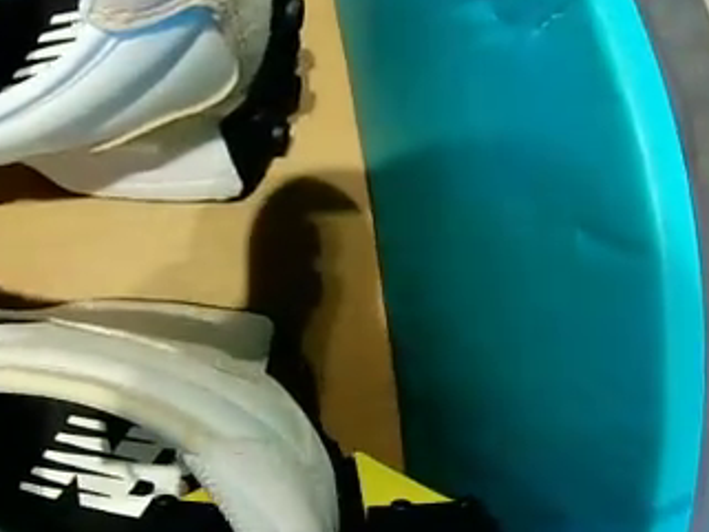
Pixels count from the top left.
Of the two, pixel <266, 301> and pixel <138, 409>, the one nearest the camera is pixel <138, 409>.
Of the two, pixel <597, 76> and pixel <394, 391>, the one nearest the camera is pixel <597, 76>.
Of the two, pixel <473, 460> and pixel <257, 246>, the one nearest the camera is pixel <473, 460>.
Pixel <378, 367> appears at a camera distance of 177 millimeters.
